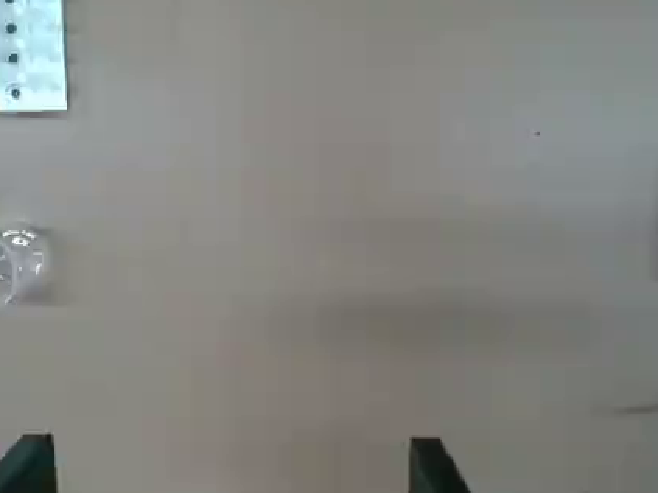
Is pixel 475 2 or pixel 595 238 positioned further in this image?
pixel 595 238

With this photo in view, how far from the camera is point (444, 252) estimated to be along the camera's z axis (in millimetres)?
636

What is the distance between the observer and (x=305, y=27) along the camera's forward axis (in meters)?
0.59

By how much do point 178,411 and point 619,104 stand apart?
1.808 ft

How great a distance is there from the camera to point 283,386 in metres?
0.63

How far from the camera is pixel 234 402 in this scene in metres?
0.63

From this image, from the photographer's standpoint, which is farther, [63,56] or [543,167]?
[543,167]

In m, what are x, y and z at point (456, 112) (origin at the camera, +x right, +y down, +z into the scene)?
(0.126, -0.133, 0.618)

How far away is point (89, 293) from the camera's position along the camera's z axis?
23.43 inches

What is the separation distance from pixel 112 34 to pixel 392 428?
1.621 ft

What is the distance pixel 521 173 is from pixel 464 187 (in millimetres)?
60

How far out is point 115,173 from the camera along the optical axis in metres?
0.58

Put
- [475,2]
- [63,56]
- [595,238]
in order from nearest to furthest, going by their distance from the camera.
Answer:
[63,56] → [475,2] → [595,238]

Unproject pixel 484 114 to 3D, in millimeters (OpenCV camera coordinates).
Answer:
(154, -132, 622)

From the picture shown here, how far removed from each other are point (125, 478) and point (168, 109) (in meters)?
0.39

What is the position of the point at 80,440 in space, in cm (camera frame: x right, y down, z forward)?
(-26.3, 20.6, 61.3)

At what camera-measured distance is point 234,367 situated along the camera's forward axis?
624mm

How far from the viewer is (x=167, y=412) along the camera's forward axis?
62.1cm

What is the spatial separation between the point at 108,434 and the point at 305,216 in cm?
31.0

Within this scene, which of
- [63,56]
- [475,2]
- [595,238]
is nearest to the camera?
[63,56]

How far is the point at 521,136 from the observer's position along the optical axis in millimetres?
630

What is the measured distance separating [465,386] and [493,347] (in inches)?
2.00
